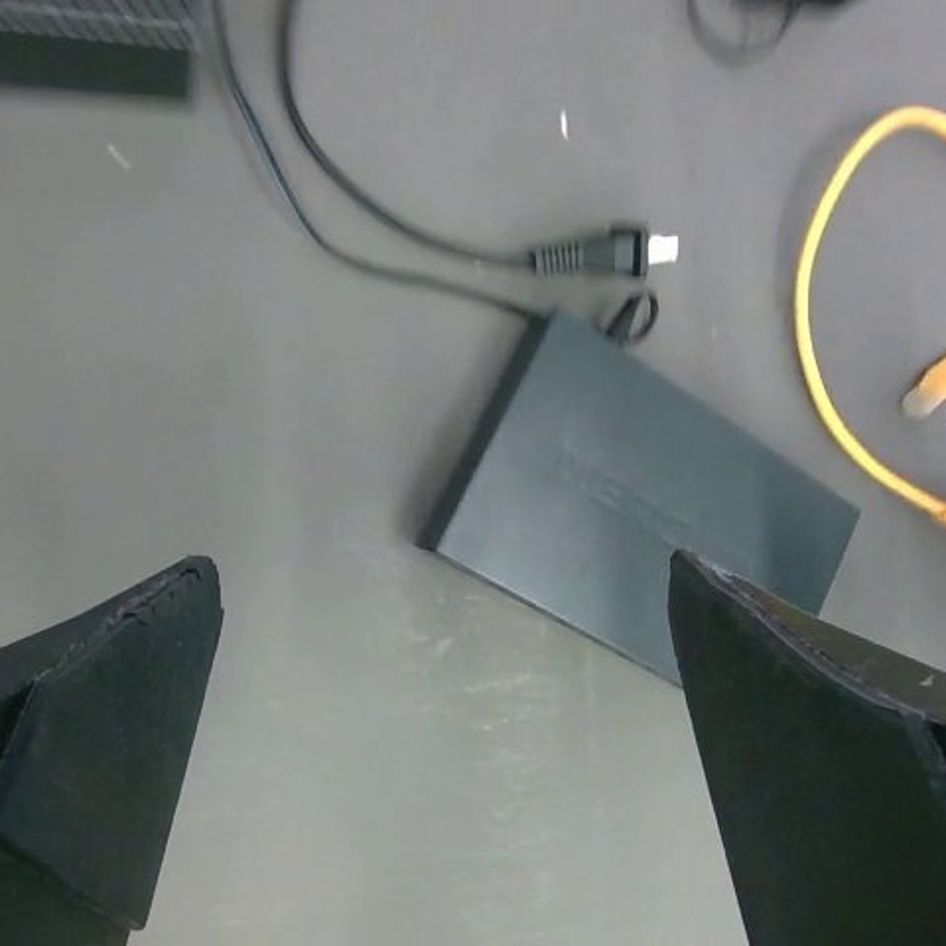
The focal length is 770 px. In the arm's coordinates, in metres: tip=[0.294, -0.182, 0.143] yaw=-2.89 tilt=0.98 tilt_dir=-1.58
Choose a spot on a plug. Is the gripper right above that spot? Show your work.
Plug: pixel (625, 251)
Going straight down, the gripper lands at: (319, 551)
Offset right in the image ≈ 0.111 m
Offset up in the image ≈ 0.111 m
Image right, in the arm's axes = (cos(yaw), sin(yaw)) = (cos(-2.89), sin(-2.89)) = (-0.969, -0.249)
Image up, in the arm's axes = (-sin(yaw), cos(yaw)) = (0.249, -0.969)
Move = offset right × image right + offset up × image up = 0.111 × (-0.969, -0.249) + 0.111 × (0.249, -0.969) = (-0.080, -0.135) m
New position = tip + move = (0.294, -0.182) + (-0.080, -0.135) = (0.214, -0.317) m
Distance to move = √((-0.080)² + (-0.135)²) = 0.157 m
Lined up (within 0.02 m)? 0.157 ≥ 0.02, so no
